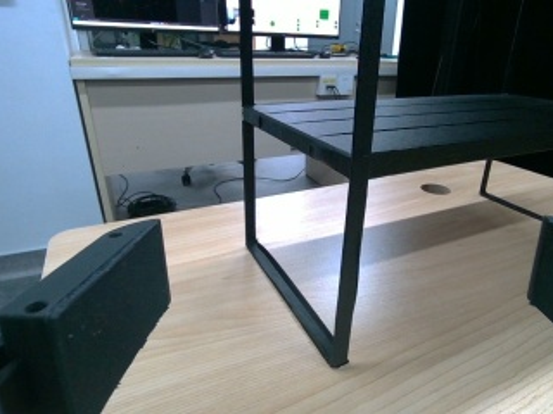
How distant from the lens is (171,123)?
170.4 centimetres

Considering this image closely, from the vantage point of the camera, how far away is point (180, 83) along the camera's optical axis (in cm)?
165.4

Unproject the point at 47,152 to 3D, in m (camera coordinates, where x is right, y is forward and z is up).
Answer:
(-0.909, 1.557, 0.217)

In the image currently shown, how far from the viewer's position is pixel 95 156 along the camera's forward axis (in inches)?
64.34

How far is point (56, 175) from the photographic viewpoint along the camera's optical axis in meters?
1.599

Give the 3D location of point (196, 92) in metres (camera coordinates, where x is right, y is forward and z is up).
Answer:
(-0.353, 1.689, 0.510)

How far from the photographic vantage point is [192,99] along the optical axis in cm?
169.6

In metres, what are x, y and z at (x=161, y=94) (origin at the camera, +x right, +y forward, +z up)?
(-0.491, 1.647, 0.487)

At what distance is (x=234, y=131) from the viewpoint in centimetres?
180.9

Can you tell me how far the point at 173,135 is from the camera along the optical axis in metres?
1.727

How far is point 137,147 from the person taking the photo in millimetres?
1693

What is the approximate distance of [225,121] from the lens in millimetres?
1779
